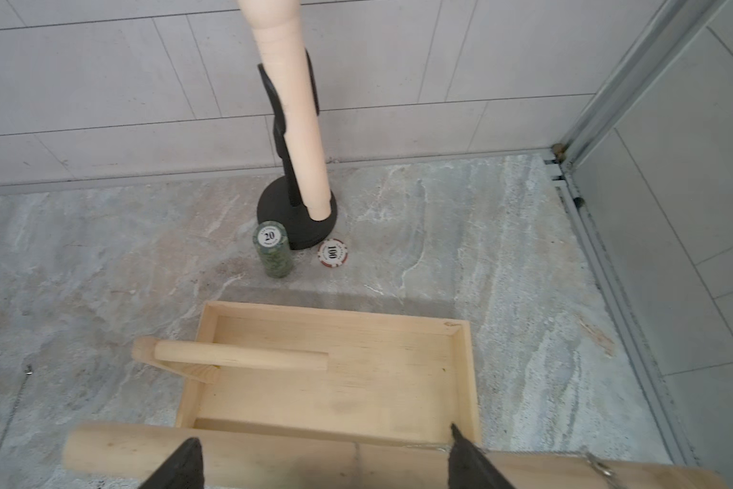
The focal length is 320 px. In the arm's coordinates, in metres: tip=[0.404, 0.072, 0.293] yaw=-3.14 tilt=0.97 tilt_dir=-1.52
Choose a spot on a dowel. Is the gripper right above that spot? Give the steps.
Dowel: pixel (275, 461)
Spot straight below the gripper: (329, 454)
Offset right in the image: about -0.022 m
Offset up in the image: about -0.002 m
Image right, in the arm's axes = (cos(yaw), sin(yaw)) = (cos(-3.14), sin(-3.14)) = (-1.000, -0.002)
Image up, in the arm's axes = (-sin(yaw), cos(yaw)) = (0.002, -1.000)
Move = offset right * image right + offset up * image up = -0.022 * (-1.000, -0.002) + (-0.002) * (0.002, -1.000) = (0.022, 0.002) m
New position = tip + move = (0.404, 0.072) + (0.022, 0.002) = (0.426, 0.074) m
Length of the move = sqrt(0.022^2 + 0.002^2) = 0.022 m
Lined up (within 0.02 m)? 0.022 >= 0.02, so no
